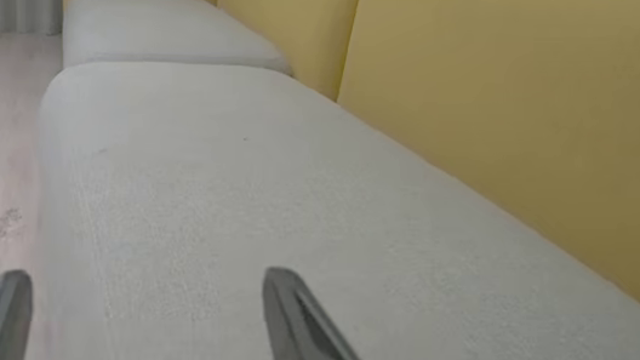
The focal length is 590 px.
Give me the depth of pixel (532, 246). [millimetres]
742 mm
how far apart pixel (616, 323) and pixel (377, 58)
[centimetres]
80.3 cm
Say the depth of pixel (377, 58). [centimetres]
131.2 cm
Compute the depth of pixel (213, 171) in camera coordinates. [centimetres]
74.2 cm
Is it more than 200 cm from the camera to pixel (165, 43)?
No
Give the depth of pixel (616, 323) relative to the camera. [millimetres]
621 mm
